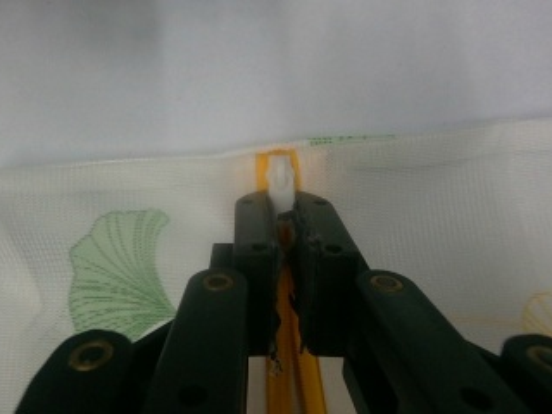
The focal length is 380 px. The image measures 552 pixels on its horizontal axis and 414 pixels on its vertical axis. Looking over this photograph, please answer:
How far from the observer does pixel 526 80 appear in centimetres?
13.4

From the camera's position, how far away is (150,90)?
127 millimetres

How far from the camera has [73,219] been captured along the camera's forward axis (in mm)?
118

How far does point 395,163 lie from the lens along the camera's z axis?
0.419ft

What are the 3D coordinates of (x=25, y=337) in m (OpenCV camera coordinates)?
(-0.080, 0.041, 0.112)

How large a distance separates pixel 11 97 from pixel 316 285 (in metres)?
0.125

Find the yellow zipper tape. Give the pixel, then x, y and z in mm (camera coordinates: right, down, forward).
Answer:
(288,382), at (3, 43, 92)

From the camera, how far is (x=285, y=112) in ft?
0.420

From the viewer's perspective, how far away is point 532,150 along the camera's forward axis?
0.428ft

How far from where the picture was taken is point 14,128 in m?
0.122

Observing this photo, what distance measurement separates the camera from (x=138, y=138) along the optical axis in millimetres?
124

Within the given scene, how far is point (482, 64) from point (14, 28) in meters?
0.166

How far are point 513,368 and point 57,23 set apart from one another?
161 millimetres

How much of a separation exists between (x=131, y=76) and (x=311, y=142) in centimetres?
6.6

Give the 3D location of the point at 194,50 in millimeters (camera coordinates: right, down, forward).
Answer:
(-29, -55, 130)
